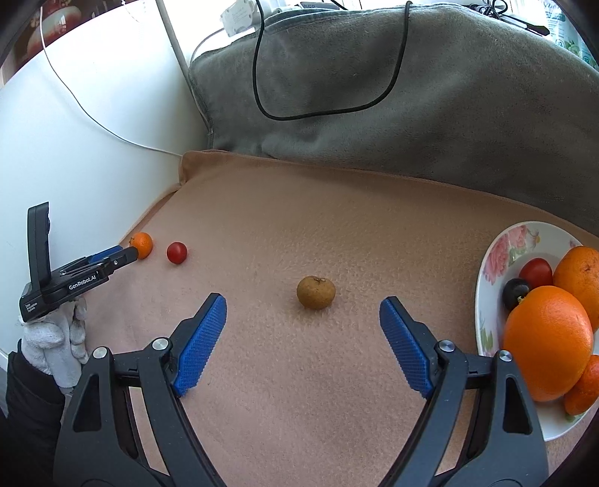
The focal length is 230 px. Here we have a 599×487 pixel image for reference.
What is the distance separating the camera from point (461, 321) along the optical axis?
4.98 inches

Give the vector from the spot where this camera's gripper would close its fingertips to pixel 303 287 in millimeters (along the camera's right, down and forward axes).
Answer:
(1, -1, 32)

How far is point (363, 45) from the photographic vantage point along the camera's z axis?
145 mm

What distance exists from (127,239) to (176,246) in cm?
16.3

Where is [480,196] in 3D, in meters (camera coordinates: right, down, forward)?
(0.180, -0.040, 0.176)

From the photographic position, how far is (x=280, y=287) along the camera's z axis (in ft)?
0.622

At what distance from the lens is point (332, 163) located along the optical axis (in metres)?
0.257

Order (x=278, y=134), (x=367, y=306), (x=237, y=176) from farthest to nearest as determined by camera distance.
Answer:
1. (x=237, y=176)
2. (x=278, y=134)
3. (x=367, y=306)

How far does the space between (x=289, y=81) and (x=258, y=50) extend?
0.054 meters

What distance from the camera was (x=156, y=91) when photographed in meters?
0.270

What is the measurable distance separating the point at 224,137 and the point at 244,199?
0.148 m

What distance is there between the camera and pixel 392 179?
0.750 ft

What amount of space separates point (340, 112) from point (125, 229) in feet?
1.203

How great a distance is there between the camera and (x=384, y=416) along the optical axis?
0.337 ft

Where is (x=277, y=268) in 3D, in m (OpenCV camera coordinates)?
(-0.021, 0.028, 0.204)

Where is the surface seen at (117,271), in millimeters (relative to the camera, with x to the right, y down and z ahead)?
(-273, 51, 261)

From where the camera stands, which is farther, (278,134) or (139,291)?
(278,134)

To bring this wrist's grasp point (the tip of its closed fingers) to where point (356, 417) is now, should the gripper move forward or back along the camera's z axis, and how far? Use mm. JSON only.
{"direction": "back", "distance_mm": 22}

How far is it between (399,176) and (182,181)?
35.4 centimetres

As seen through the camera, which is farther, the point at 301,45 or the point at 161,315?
the point at 161,315

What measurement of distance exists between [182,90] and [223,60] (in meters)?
0.125

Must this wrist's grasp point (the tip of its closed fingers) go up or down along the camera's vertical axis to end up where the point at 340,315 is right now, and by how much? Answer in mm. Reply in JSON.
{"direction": "down", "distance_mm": 21}

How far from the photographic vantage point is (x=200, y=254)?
0.241 metres

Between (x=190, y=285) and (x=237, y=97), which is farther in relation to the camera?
(x=237, y=97)

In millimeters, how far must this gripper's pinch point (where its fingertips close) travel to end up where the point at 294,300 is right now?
51

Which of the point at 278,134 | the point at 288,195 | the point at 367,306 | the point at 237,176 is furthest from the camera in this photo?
the point at 237,176

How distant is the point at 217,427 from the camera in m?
0.114
